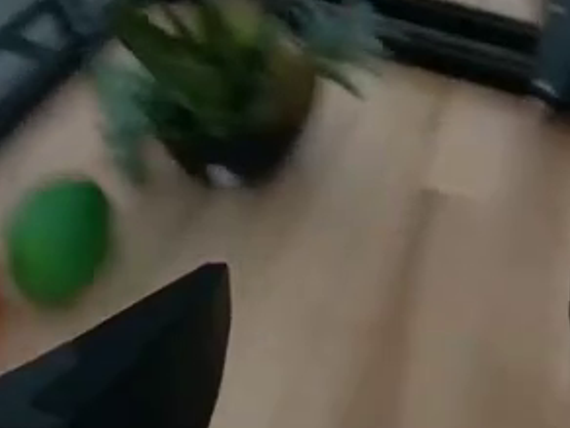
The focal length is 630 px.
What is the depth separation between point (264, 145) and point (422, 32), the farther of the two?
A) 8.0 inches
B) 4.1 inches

B

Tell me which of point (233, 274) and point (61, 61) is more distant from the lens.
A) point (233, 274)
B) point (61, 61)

B

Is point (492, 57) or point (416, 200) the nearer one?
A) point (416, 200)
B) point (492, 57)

A

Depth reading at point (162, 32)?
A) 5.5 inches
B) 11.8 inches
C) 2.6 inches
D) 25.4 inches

B

